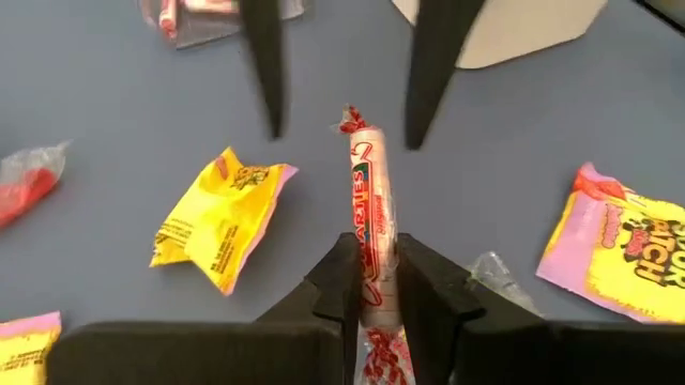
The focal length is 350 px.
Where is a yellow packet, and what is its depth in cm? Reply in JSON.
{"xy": [210, 234], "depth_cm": 16.9}
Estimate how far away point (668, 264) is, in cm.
16.3
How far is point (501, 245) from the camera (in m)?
0.183
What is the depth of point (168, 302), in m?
0.179
